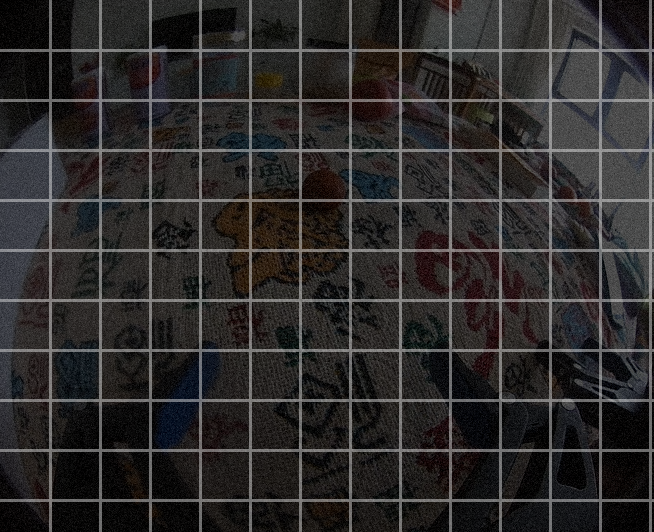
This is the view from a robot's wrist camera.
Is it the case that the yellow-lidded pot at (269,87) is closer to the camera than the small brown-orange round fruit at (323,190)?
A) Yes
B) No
B

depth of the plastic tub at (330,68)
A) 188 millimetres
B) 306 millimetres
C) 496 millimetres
B

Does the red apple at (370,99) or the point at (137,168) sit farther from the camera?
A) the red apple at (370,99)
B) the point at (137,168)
A

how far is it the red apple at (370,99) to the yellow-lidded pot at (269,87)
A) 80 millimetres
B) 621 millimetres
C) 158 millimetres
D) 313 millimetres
C

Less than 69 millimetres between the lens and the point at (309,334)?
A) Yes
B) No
B

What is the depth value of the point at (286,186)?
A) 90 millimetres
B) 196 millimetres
B

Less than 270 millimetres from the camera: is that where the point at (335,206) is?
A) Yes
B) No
A

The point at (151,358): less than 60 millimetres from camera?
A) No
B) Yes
A

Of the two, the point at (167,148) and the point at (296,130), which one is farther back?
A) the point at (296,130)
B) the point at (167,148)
A

